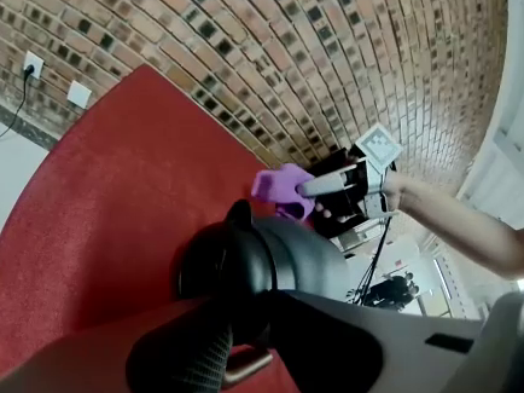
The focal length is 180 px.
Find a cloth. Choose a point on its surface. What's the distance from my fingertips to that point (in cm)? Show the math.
Where the fingertips would meet: at (262, 278), depth ≈ 11.0 cm
Cloth: at (283, 189), depth ≈ 29.9 cm
Forward = object depth − fingertip depth = 29.9 − 11.0 = 18.9 cm
Right of the fingertips ≈ 4.8 cm
Down from the fingertips ≈ -6.2 cm
Distance = √(forward² + right² + down²) = √(18.9² + 4.8² + (-6.2)²) = 20.5 cm
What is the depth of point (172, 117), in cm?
30.3
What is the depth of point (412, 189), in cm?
24.6
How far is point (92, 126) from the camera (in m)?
0.163
